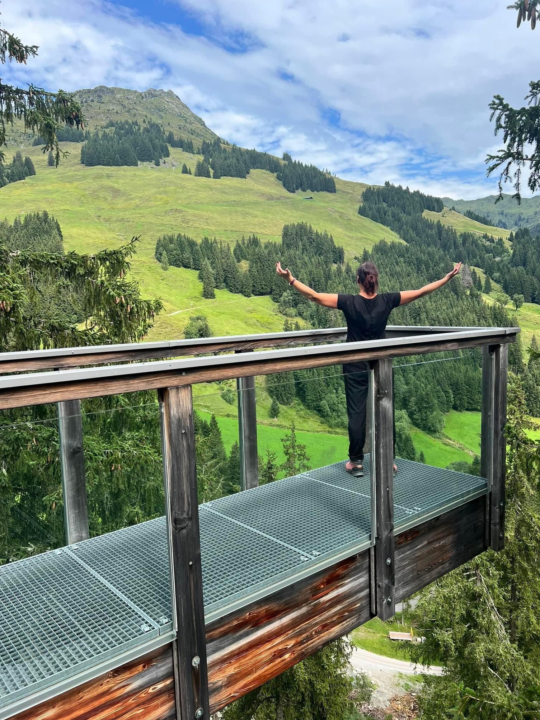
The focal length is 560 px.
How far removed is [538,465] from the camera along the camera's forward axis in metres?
5.12

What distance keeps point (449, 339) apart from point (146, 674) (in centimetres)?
250

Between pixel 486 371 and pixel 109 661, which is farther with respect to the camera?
pixel 486 371

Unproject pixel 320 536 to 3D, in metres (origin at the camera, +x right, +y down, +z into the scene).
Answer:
(0.28, 0.99, 3.17)

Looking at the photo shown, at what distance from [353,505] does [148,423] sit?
5.70 ft

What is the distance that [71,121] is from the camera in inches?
354

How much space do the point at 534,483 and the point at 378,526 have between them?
1399 centimetres

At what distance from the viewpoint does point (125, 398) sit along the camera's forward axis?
3.68 metres

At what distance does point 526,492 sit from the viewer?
48.5ft

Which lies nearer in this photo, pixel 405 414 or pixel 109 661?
pixel 109 661

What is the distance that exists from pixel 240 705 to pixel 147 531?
1609cm

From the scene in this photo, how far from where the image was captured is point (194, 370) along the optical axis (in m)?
2.21

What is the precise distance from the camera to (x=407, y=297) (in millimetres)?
4041

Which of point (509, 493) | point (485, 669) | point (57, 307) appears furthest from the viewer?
point (509, 493)

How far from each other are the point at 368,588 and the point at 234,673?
99cm

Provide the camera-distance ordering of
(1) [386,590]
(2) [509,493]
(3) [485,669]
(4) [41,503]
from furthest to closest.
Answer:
(2) [509,493]
(3) [485,669]
(1) [386,590]
(4) [41,503]

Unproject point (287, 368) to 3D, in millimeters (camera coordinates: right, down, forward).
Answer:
(83, 41, 2670)

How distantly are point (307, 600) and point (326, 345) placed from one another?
1.32 metres

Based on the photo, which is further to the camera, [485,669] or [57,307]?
[485,669]

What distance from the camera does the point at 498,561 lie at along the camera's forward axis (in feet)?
48.0

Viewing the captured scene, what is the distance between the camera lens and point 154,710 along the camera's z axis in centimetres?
227

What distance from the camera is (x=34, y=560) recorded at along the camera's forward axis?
2.66m

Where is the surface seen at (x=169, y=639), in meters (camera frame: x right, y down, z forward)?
(-0.40, 1.12, 2.27)
